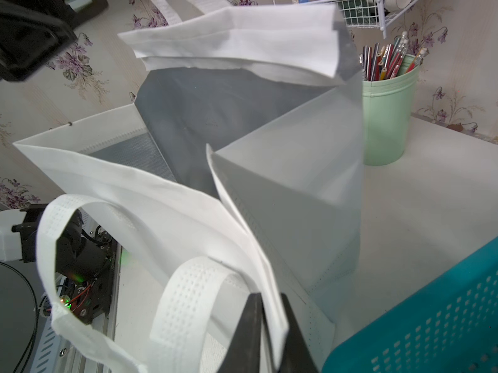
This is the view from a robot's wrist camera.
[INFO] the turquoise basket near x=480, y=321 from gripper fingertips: 22.0 centimetres.
